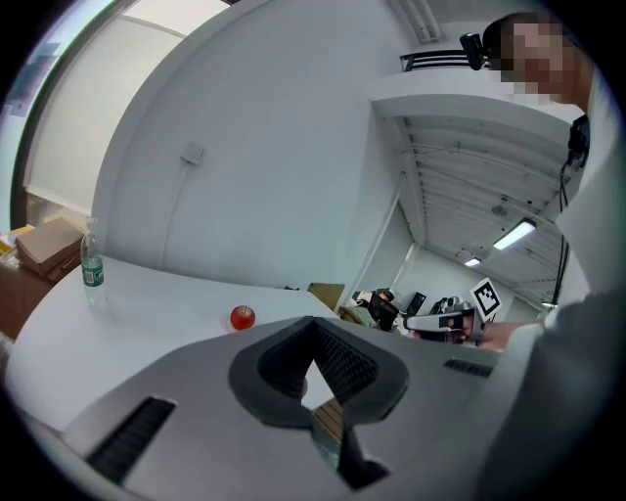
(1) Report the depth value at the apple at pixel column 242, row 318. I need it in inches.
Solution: ~15.9 in.
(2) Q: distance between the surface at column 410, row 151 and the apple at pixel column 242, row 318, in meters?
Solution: ~2.281 m.
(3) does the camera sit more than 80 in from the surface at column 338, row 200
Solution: Nope.
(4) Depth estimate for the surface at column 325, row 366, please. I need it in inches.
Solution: ~3.5 in.
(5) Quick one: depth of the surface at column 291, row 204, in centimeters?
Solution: ~84.2 cm.
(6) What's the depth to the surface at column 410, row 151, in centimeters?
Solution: ~145.2 cm.
